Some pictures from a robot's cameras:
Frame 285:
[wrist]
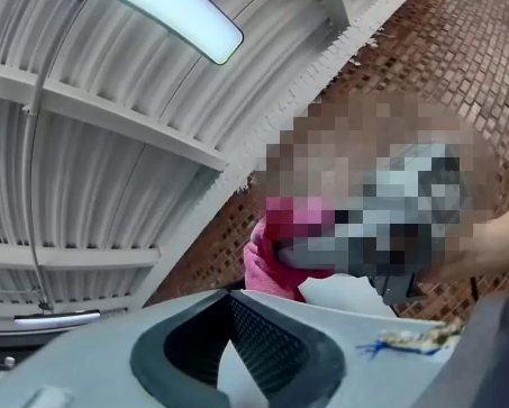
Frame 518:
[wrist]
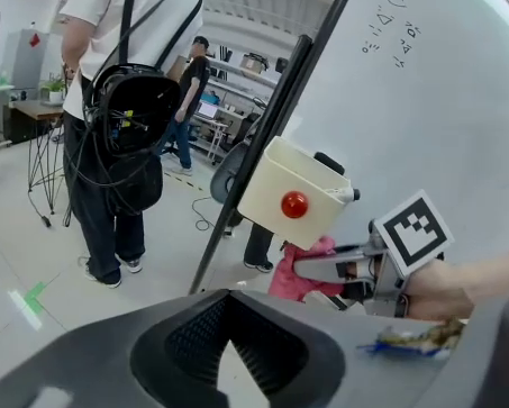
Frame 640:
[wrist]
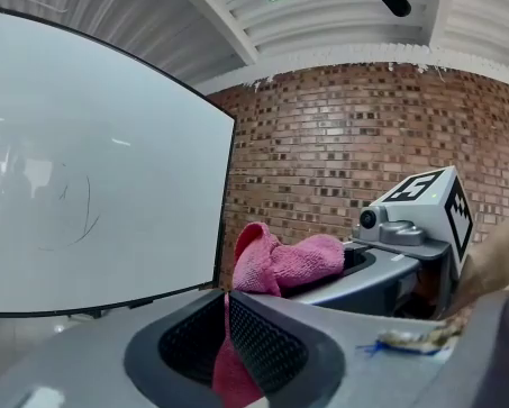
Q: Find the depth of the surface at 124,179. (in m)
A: 0.44 meters, roughly.
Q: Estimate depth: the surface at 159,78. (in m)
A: The surface at 159,78 sits about 0.48 meters away.
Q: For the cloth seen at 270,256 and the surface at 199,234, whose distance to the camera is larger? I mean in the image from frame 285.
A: I'd go with the surface at 199,234.
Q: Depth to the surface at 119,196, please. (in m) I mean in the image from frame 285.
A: It's 1.15 meters away.
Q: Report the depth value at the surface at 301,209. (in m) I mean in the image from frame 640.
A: It's 1.09 meters away.
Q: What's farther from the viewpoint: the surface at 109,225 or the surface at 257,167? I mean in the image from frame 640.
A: The farther one is the surface at 257,167.
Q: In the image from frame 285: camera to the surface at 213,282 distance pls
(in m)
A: It's 1.24 meters away.
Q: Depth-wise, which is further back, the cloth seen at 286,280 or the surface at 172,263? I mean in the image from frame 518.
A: Farther: the surface at 172,263
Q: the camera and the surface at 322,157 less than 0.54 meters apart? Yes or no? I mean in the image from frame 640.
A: no
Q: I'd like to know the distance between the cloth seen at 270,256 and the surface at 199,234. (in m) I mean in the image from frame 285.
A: 1.38 meters
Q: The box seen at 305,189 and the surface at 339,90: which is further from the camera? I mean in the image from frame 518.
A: The surface at 339,90 is further away.
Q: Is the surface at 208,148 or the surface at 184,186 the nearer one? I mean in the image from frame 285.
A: The surface at 208,148 sits closer.
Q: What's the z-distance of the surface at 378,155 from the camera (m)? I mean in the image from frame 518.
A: Estimated at 0.23 meters.
